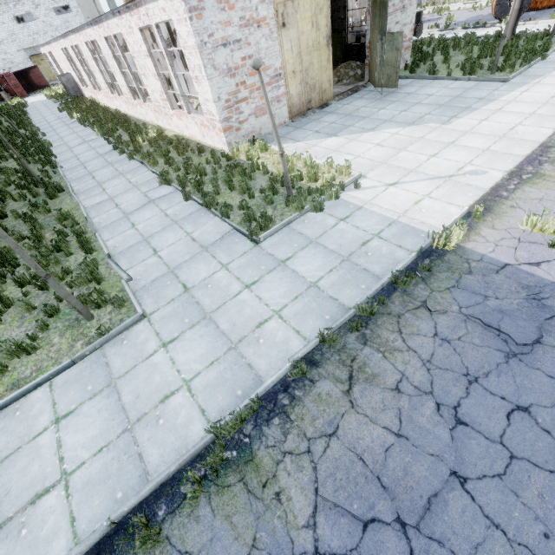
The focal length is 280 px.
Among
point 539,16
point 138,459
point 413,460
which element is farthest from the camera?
point 539,16

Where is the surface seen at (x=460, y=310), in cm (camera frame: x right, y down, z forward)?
(310, 55, 471)

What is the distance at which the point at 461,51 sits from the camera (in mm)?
15211

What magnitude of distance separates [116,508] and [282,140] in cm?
1189

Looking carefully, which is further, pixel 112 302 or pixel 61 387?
pixel 112 302

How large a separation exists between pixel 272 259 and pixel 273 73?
9.20 meters

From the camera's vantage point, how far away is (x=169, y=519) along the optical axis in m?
3.47

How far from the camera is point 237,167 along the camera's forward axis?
9680mm

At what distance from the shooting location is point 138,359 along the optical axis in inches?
206

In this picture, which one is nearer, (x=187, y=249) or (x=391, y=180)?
(x=187, y=249)

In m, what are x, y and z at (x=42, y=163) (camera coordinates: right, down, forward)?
(-12.72, -6.16, 14.99)

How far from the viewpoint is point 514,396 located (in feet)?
12.1

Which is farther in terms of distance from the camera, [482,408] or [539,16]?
[539,16]

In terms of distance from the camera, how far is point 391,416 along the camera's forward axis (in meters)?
3.80

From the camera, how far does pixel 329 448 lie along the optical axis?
12.1 ft

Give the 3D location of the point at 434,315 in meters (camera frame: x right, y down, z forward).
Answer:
(2.67, 0.64, 4.73)

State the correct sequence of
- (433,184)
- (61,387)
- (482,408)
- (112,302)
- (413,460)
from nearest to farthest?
(413,460) → (482,408) → (61,387) → (112,302) → (433,184)

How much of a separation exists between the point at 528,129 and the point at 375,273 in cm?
770

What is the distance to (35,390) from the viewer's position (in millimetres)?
5160

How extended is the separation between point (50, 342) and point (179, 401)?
3633 mm

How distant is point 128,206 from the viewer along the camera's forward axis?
9773mm

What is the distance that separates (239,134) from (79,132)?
15279 millimetres

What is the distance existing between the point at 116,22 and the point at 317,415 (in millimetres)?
18737
